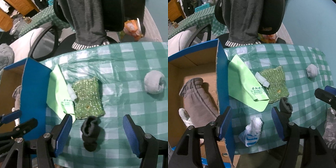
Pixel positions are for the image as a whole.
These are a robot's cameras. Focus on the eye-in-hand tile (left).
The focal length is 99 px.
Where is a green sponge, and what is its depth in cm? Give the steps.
Position in the image: (87, 98)
Endpoints: (85, 78), (90, 116)
Span in pixels = sqrt((90 - 85)^2 + (116 - 78)^2) = 38 px
True span: about 10.3 cm
Depth = focal length * true span / span in pixels = 99 * 10.3 / 38 = 26.8 cm
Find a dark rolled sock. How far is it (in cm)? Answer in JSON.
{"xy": [90, 133], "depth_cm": 20.2}
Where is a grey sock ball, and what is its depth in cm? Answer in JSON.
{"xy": [153, 82], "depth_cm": 18.9}
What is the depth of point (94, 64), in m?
0.28
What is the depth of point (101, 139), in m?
0.24
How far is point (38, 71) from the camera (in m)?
0.26
